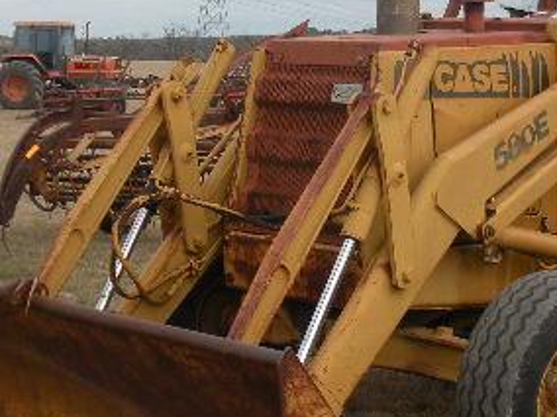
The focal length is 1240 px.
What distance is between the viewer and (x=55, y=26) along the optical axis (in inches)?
1264

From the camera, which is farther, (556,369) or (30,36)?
(30,36)

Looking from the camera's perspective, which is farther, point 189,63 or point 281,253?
point 189,63

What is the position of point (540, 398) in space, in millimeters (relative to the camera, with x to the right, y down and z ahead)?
(966, 703, 4540)

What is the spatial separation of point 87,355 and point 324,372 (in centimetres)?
81

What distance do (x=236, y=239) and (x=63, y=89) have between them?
24027 millimetres

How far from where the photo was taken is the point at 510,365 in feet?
14.0

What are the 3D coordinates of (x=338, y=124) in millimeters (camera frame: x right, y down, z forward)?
(244, -344, 5052)

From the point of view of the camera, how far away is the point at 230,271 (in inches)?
209

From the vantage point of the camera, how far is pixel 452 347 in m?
4.88

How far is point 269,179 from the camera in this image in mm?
5284

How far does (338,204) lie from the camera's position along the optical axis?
4.69m

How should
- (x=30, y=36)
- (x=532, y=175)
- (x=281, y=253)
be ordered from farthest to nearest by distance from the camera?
(x=30, y=36), (x=532, y=175), (x=281, y=253)

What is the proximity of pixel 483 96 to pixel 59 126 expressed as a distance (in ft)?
20.1

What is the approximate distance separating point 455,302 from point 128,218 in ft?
4.52

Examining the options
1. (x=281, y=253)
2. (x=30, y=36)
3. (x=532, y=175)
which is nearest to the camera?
(x=281, y=253)

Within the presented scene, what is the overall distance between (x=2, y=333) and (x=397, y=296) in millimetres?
1442

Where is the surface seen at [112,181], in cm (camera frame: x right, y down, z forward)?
(-65, -11, 496)

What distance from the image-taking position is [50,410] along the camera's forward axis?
450 centimetres

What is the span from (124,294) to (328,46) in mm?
1335

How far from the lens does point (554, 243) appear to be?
16.4ft

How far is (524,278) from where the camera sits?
4587mm
